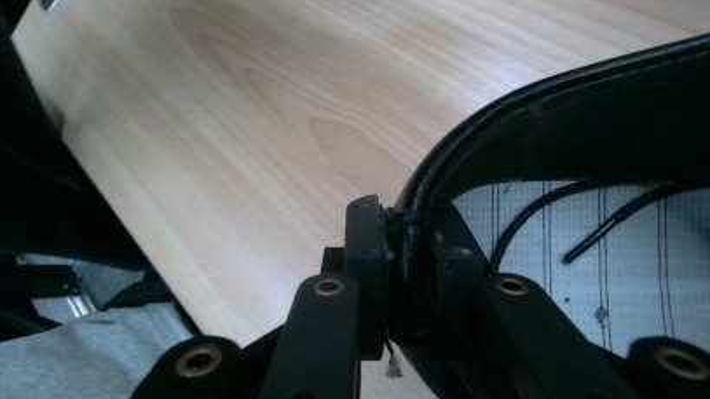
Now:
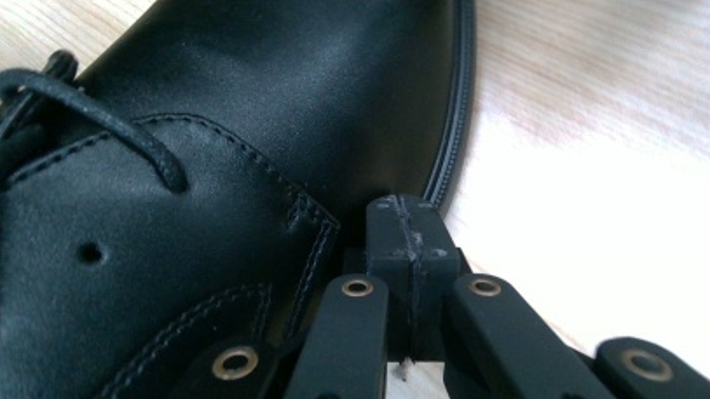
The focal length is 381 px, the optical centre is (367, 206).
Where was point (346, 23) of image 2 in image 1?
out of view
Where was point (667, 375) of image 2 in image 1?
on the gripper
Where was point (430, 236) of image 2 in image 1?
on the gripper
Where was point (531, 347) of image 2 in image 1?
on the gripper
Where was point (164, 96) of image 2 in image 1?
out of view
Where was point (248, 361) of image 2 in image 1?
on the gripper
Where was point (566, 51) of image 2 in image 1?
out of view
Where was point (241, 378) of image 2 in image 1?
on the gripper
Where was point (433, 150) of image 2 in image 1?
out of view
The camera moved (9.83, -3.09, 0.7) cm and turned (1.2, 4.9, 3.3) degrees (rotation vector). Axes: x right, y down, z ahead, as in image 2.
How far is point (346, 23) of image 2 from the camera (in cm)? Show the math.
Same point in image 1: out of view, so can't triangulate
Estimated depth ≈ 8.4 cm
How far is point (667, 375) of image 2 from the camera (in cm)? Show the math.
Same point in image 1: it moves with the camera, so can't triangulate
Estimated depth ≈ 5.3 cm
